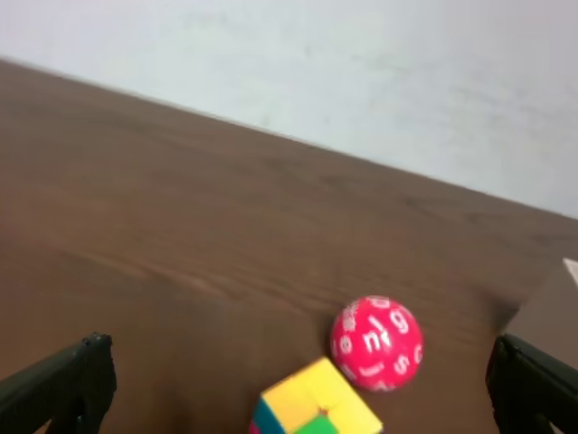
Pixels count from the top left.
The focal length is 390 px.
<question>Suppose you tipped the photo onto its side so its top edge faced right. Which of the multicolour cube at x=312, y=404 or the red numbered ball would sit nearer the right edge?</question>
<answer>the red numbered ball</answer>
<question>If the next step is grabbing the red numbered ball, which way, left or right in the camera image, should the gripper head?</question>
<answer>right</answer>
<question>Would a gripper nudging the red numbered ball straight to the image's closest side edge push it right or left?</question>
<answer>right</answer>
<question>If each object's y is its pixel distance from the top edge of the image, which is nearer zero, the multicolour cube at x=312, y=404 or the red numbered ball?</question>
<answer>the red numbered ball</answer>
